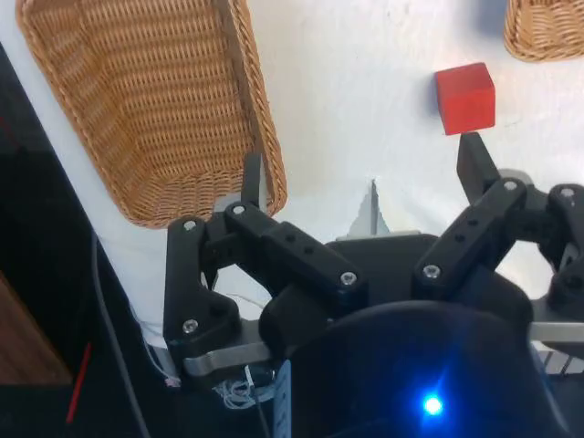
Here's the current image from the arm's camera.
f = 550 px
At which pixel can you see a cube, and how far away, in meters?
[464, 98], 0.547 m

